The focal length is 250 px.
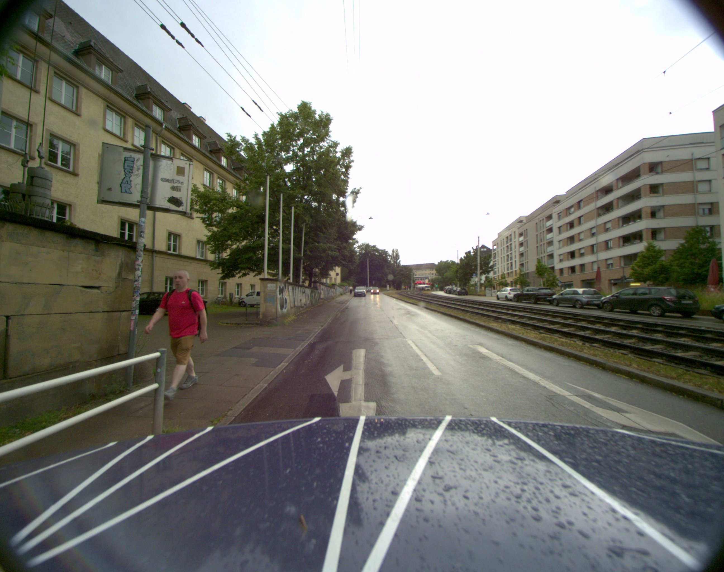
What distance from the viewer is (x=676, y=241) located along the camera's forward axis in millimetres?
32259

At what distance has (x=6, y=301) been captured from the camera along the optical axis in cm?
252

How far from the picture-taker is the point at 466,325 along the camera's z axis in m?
10.1

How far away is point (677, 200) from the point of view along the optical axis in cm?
3236

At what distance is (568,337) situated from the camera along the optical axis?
7506mm

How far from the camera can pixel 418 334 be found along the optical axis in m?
8.85

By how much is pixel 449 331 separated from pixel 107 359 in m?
8.60

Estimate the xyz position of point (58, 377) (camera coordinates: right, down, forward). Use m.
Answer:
(-3.50, 1.02, 2.92)

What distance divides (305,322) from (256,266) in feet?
29.6

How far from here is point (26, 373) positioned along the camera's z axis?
2.66 metres

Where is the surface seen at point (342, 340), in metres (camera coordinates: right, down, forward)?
(-0.69, 1.69, 8.27)

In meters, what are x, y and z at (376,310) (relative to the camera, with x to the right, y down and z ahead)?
(0.91, 1.47, 17.22)

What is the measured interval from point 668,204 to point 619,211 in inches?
195

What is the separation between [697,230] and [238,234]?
1907 inches

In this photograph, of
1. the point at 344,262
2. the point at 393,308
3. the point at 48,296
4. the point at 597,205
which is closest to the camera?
the point at 48,296

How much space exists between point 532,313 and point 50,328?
17.1 meters

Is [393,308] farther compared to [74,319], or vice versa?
[393,308]

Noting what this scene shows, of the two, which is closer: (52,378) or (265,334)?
(52,378)

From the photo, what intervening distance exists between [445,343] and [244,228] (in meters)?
14.5

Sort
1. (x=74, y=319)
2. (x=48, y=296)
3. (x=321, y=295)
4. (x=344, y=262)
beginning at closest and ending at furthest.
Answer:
(x=48, y=296)
(x=74, y=319)
(x=321, y=295)
(x=344, y=262)

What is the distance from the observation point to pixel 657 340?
7375 millimetres

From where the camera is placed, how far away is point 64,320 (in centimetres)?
297

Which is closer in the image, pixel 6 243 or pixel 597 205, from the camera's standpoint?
pixel 6 243
